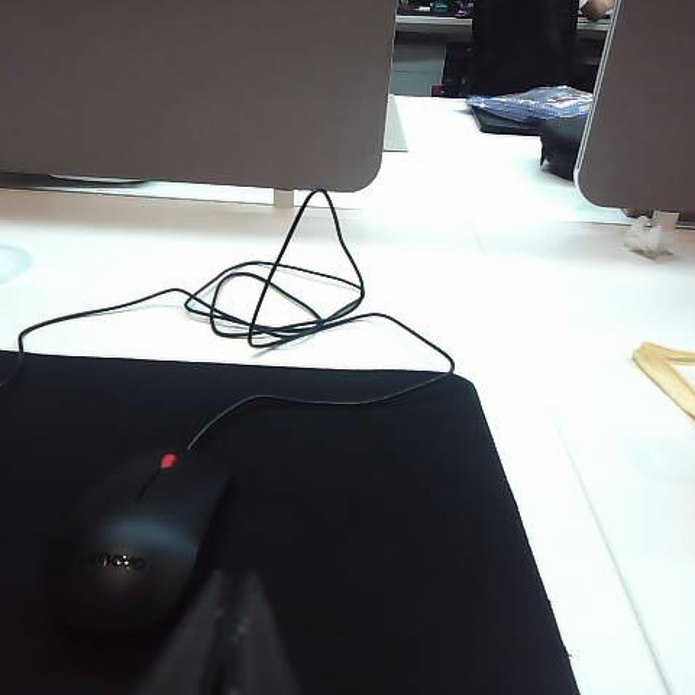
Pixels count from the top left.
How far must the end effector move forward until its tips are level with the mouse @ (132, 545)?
11.4 cm.

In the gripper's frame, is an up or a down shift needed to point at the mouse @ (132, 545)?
Down.

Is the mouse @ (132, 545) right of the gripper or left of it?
Left.

